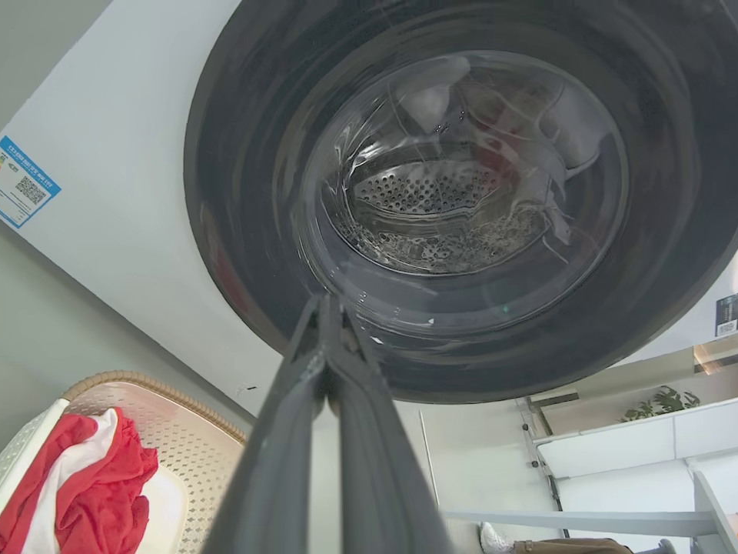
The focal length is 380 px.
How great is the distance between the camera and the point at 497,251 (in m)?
0.446

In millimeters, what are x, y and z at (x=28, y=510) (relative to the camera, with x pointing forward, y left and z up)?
(276, 299, -207)

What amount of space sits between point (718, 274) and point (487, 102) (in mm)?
257

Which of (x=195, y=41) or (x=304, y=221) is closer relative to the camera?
(x=195, y=41)

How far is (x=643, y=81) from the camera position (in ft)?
0.926

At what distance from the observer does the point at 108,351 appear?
0.483 meters

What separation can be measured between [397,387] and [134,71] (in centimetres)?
43.7

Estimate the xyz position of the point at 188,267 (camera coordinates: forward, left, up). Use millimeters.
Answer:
(423, 213, 12)

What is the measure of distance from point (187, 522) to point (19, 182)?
48.3 centimetres

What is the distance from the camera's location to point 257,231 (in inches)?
14.53

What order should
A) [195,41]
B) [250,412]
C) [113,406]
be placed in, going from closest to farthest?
[195,41] < [113,406] < [250,412]

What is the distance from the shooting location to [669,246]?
357 mm

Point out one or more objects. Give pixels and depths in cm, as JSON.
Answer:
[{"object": "basket", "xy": [192, 455], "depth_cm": 47.1}]

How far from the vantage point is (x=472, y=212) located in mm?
424

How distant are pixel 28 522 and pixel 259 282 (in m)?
0.302

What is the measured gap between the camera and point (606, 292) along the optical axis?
400mm

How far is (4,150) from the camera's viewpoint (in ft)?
1.117

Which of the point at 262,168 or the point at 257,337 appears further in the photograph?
the point at 257,337
